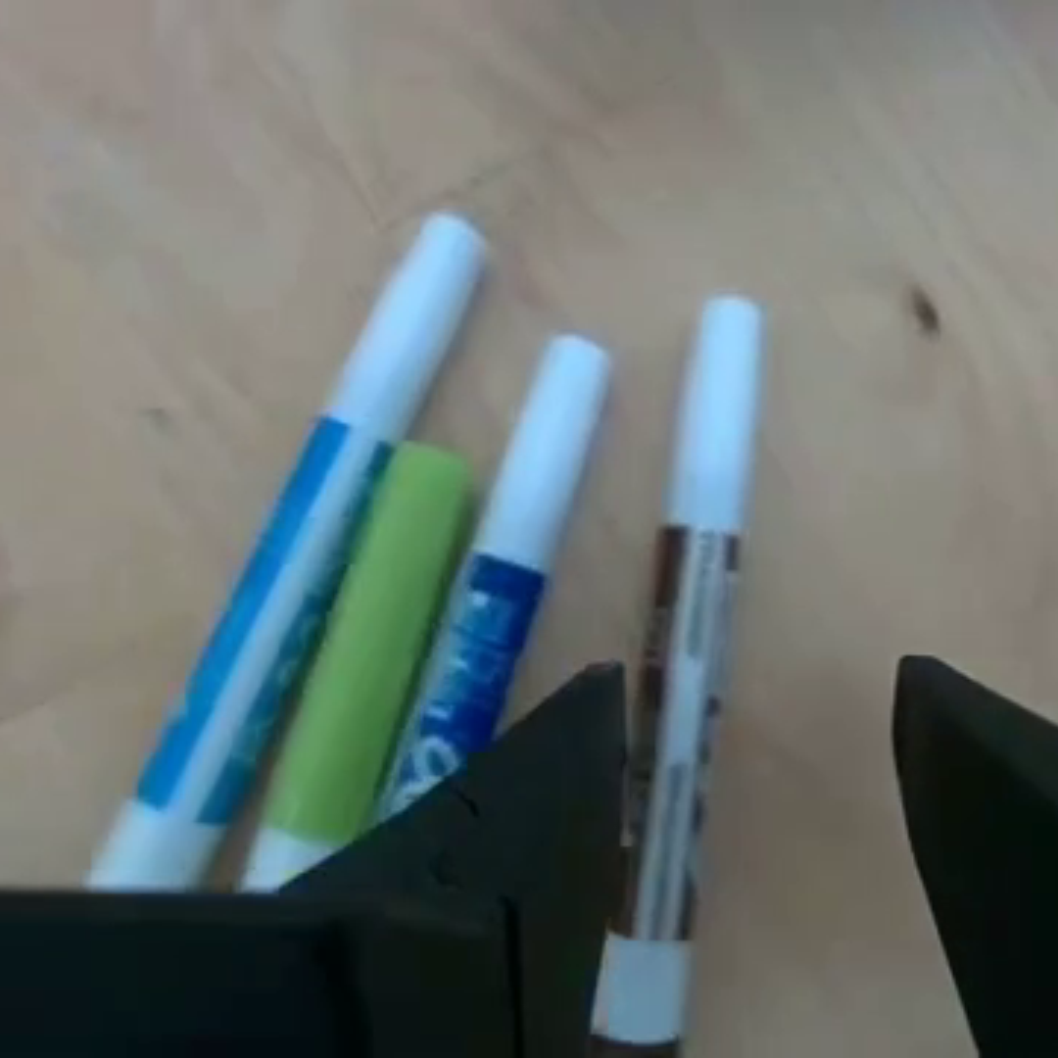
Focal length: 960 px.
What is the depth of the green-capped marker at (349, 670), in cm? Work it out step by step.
Actual span ≈ 1.2 cm
Edges: (316, 660), (411, 691)
Span in pixels = sqrt((411 - 316)^2 + (691 - 660)^2) = 100 px
Distance from the camera = focal length * actual span / span in pixels = 960 * 1.2 / 100 = 11.5 cm
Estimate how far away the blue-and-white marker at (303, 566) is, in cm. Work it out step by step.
Actual span ≈ 1.0 cm
Edges: (257, 543), (336, 583)
Span in pixels = sqrt((336 - 257)^2 + (583 - 543)^2) = 89 px
Distance from the camera = focal length * actual span / span in pixels = 960 * 1.0 / 89 = 10.8 cm
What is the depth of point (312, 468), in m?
0.116
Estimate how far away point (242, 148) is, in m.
0.126
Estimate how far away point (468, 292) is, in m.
0.126
